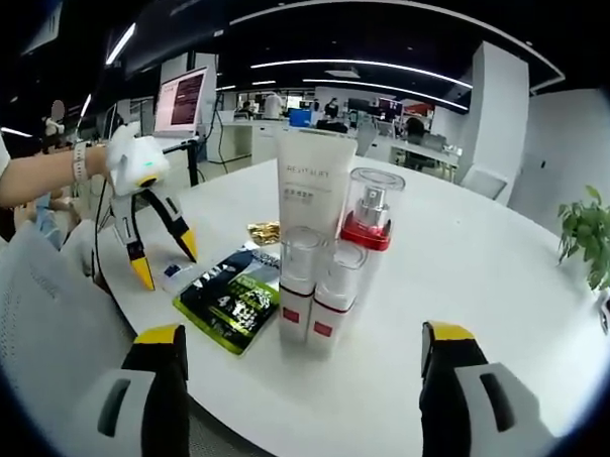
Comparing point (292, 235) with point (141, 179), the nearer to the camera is point (292, 235).
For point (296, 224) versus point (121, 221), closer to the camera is point (296, 224).
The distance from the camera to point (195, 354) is 167 millimeters.
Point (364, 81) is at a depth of 4181 millimeters.
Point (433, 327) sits 86 millimeters from the camera.
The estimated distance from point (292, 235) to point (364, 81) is 5607 millimeters.
